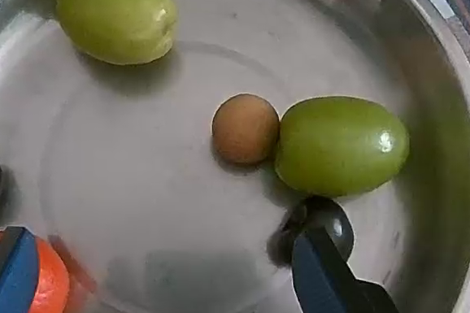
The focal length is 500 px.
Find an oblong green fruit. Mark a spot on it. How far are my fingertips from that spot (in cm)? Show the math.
Where the fingertips would meet: at (165, 246), depth ≈ 12.9 cm
Oblong green fruit: at (337, 145), depth ≈ 15.9 cm
Ahead = object depth − fingertip depth = 15.9 − 12.9 = 3.0 cm
Right of the fingertips ≈ 5.8 cm
Down from the fingertips ≈ -2.4 cm
Straight-line distance = √(ahead² + right² + down²) = √(3.0² + 5.8² + (-2.4)²) = 7.0 cm
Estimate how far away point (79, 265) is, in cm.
18.3
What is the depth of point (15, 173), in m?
0.196
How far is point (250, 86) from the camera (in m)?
0.202
